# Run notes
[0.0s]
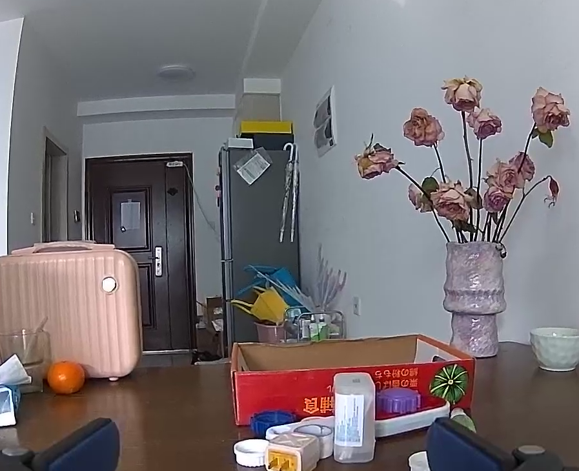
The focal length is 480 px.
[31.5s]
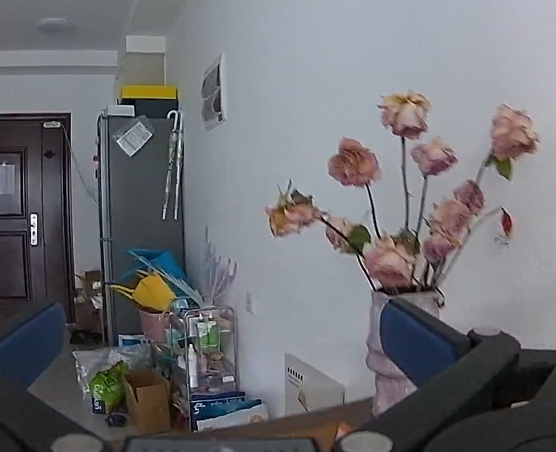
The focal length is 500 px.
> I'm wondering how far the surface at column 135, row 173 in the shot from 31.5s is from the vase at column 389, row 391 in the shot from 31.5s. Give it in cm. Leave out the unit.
261.2
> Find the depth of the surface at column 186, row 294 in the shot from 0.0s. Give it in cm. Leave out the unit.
492.0
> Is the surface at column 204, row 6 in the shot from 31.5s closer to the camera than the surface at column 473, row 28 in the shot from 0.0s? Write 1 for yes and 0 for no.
0
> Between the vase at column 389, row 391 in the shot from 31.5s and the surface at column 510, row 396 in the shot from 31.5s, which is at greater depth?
vase at column 389, row 391 in the shot from 31.5s
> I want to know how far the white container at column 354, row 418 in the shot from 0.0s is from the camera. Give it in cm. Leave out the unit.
44.5
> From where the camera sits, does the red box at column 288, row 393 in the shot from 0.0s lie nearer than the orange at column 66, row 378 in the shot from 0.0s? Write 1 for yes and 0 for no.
1
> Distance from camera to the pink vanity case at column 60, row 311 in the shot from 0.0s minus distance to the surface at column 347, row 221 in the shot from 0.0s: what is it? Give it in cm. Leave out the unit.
-166.9
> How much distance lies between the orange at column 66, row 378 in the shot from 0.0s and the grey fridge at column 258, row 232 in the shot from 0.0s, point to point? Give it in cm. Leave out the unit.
276.4
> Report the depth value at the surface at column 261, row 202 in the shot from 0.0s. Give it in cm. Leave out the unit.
344.7
